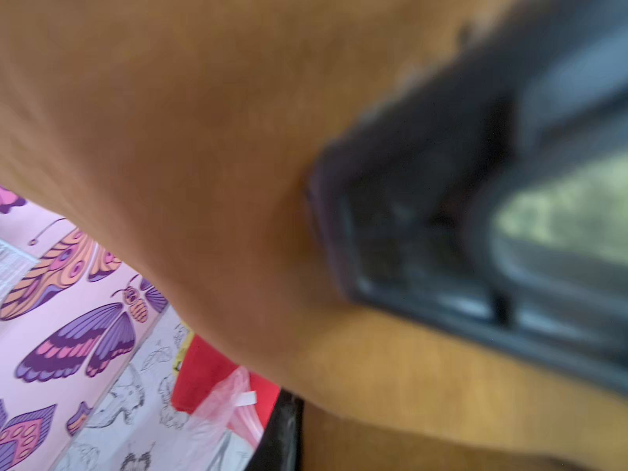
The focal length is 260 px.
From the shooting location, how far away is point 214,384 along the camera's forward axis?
1.191 ft

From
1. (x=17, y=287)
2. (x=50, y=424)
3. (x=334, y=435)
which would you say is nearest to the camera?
(x=334, y=435)

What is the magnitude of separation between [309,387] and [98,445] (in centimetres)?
66.4

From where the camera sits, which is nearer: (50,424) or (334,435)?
(334,435)

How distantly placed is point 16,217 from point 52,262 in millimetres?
84

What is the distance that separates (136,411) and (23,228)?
0.353 meters

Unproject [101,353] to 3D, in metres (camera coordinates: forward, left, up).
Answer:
(0.555, 0.430, -0.223)

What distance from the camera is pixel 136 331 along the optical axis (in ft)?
2.002

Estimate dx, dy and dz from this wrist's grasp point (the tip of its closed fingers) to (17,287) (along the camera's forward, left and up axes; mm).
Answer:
(337, 469, -27)

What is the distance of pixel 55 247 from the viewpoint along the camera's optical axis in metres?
0.465

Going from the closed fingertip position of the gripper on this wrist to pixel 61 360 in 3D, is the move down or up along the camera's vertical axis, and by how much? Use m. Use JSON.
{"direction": "down", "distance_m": 0.164}

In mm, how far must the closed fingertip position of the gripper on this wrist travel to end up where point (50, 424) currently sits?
681

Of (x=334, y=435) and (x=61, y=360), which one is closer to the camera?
(x=334, y=435)

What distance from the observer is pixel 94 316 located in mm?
533

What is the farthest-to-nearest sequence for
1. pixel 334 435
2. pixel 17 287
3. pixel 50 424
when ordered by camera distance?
pixel 50 424, pixel 17 287, pixel 334 435

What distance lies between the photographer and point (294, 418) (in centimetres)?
6.2

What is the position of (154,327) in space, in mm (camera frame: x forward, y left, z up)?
(615, 360, -196)

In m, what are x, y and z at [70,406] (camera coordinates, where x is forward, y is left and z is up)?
(0.521, 0.459, -0.303)

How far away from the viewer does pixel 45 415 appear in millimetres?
490

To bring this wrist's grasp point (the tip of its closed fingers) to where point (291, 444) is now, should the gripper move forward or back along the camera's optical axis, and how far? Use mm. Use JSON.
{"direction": "back", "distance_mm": 35}

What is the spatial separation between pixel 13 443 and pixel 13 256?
0.297 meters

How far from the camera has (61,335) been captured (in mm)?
493

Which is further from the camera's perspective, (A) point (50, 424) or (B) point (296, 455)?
(A) point (50, 424)

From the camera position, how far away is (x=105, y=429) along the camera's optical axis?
508mm

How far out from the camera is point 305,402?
0.241ft

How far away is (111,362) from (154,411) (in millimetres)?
155

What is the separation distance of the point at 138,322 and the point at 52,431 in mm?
203
